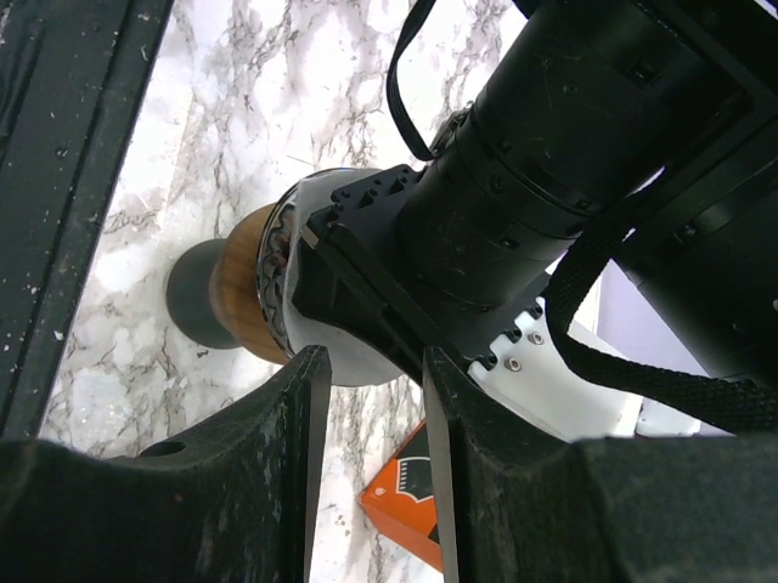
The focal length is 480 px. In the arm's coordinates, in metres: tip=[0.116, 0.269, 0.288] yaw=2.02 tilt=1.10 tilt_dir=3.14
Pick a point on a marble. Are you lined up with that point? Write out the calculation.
Marble: pixel (265, 91)
Going straight down, the gripper lands at: (151, 340)
Offset right in the image: about 0.091 m
Offset up in the image: about 0.220 m
Image right, in the arm's axes = (cos(yaw), sin(yaw)) = (cos(2.02), sin(2.02)) = (-0.434, 0.901)
Image up, in the arm's axes = (-sin(yaw), cos(yaw)) = (-0.901, -0.434)
Move = offset right * image right + offset up * image up = 0.091 * (-0.434, 0.901) + 0.220 * (-0.901, -0.434) = (-0.238, -0.013) m
Goal = tip + move = (0.116, 0.269) + (-0.238, -0.013) = (-0.122, 0.256) m
Distance to move = sqrt((-0.238)^2 + (-0.013)^2) = 0.238 m
Lined up (within 0.02 m)? 0.238 >= 0.02, so no
